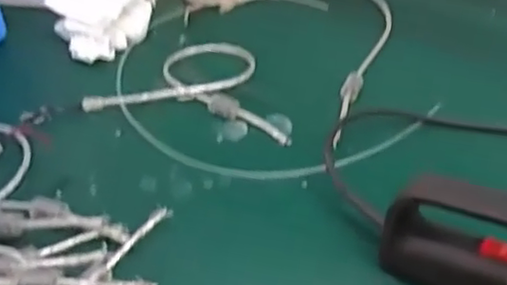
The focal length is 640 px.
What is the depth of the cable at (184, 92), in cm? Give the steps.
Edges: (81, 102), (290, 139)
True size ~ 20.0 cm
Size in the image = sqrt((290 - 81)**2 + (139 - 102)**2) = 212 px
Depth = focal length * true size / size in the image = 640 * 20.0 / 212 = 60.4 cm
